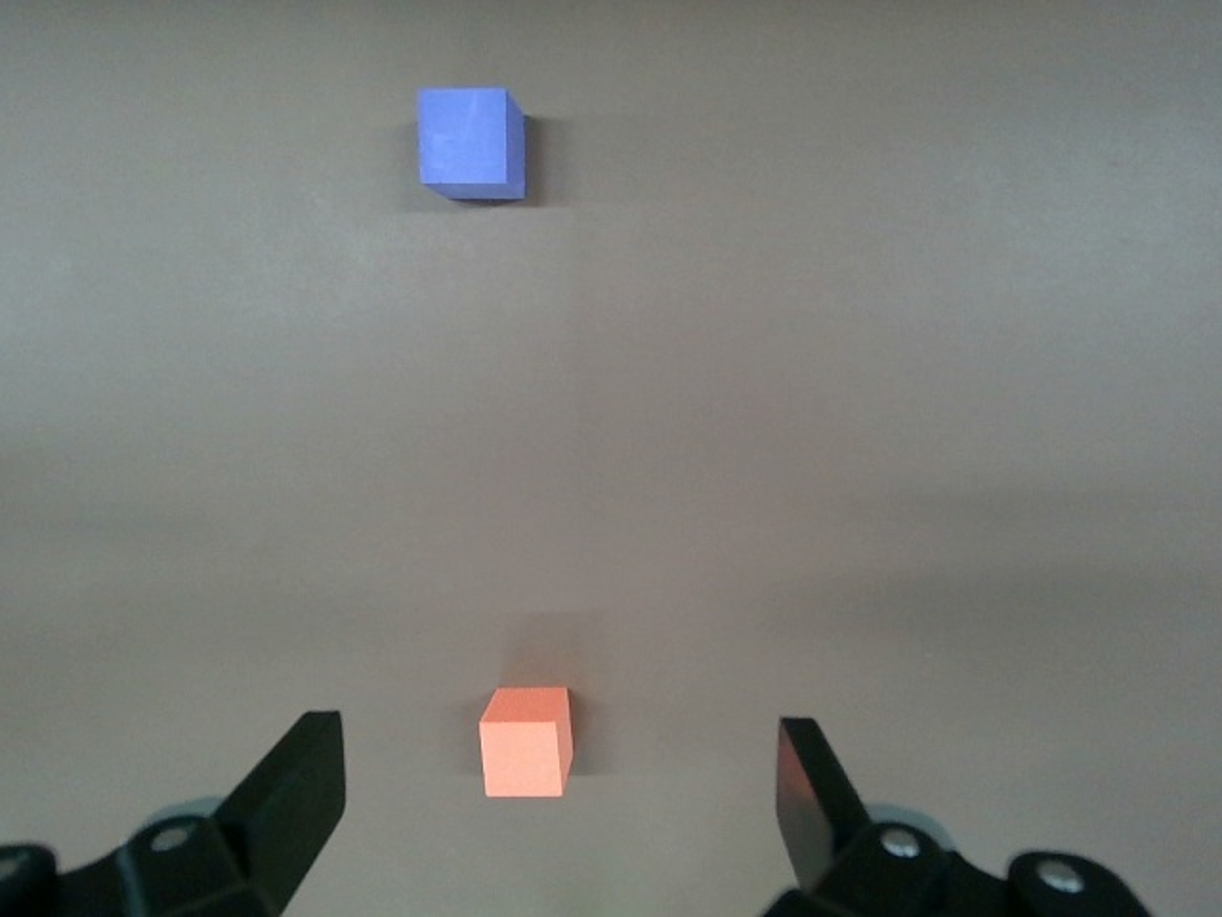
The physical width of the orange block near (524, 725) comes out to 7.1cm.
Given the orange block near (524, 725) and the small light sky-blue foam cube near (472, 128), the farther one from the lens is the orange block.
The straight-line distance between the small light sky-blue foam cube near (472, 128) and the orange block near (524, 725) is 42.8cm.
